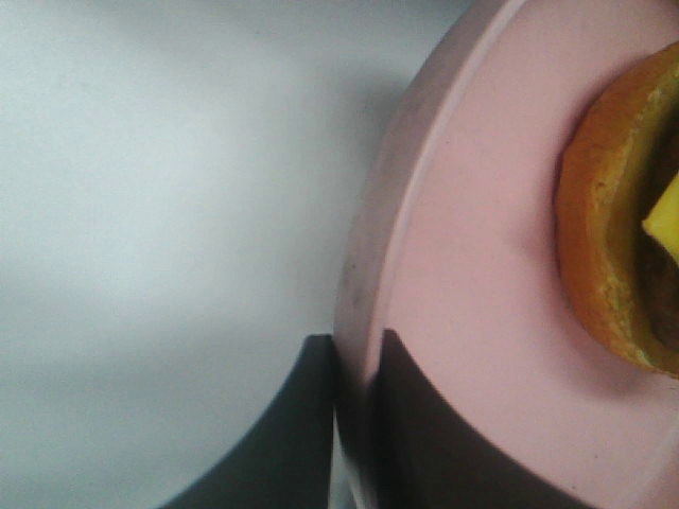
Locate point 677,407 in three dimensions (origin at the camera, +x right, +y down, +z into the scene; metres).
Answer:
(0.113, 0.058, 0.179)

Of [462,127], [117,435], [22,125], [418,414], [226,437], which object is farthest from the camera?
[226,437]

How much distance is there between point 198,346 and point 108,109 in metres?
0.093

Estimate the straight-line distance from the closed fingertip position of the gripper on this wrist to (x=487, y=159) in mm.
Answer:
64

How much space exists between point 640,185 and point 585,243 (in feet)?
0.066

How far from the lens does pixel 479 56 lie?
0.094 m

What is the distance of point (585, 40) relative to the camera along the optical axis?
13.9 centimetres

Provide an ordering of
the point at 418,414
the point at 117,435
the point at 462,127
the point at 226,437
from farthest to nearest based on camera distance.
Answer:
the point at 226,437 > the point at 117,435 > the point at 462,127 > the point at 418,414

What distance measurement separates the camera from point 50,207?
0.546 ft

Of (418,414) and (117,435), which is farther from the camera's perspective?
(117,435)

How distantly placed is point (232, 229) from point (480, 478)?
15.6cm

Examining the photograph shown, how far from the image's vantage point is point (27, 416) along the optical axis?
174 mm

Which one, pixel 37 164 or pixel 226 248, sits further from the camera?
pixel 226 248

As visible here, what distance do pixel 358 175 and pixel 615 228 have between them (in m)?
0.125

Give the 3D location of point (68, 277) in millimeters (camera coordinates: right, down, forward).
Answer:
(-88, 14, 174)

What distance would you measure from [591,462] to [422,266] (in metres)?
0.094

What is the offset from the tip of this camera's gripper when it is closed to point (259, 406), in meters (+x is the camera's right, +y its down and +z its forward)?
(-0.035, 0.044, 0.112)

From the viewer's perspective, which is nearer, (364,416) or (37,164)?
(364,416)

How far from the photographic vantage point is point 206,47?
0.188m

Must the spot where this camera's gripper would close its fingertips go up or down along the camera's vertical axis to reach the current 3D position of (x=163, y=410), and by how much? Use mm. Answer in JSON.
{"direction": "down", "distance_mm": 36}

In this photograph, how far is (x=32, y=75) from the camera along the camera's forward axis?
0.158m

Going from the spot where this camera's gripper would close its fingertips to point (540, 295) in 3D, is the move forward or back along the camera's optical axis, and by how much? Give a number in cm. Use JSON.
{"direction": "forward", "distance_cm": 3.4}

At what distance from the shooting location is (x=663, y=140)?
141 mm

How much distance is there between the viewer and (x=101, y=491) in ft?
0.642

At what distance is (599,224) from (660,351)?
41 mm

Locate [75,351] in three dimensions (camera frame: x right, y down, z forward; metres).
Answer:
(-0.089, 0.039, 0.180)

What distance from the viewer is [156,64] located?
0.179 m
